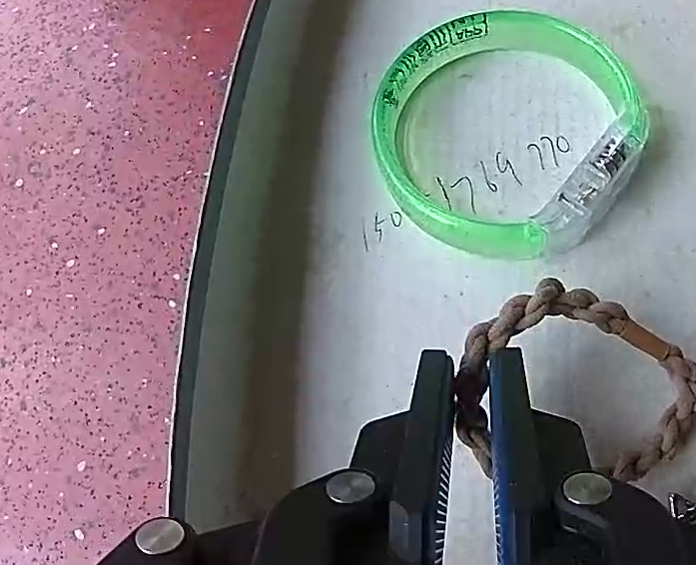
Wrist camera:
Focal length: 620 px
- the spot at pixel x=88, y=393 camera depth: 17.8 centimeters.
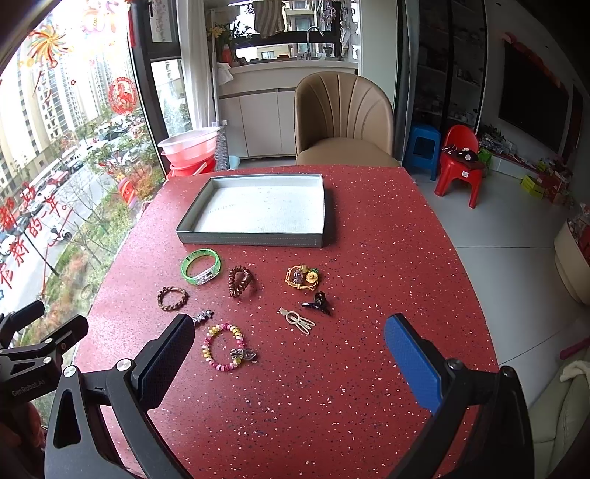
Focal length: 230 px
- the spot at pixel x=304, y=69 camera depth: 123.5 centimeters.
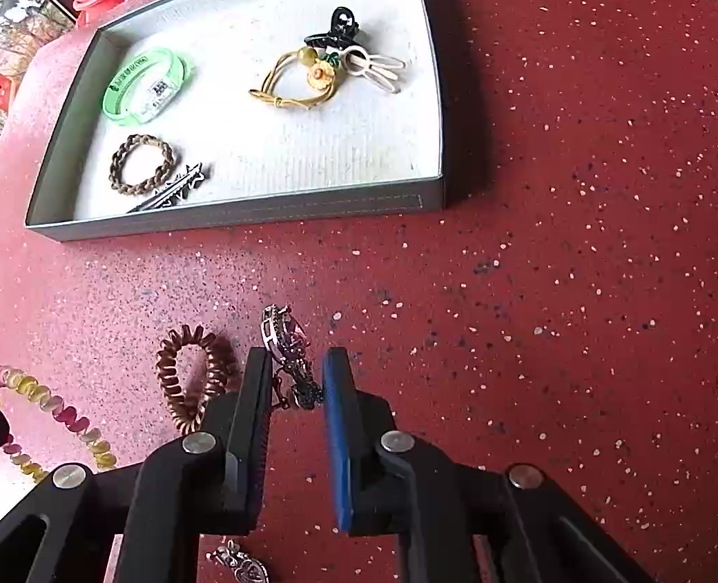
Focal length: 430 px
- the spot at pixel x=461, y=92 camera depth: 22.4 centimeters.
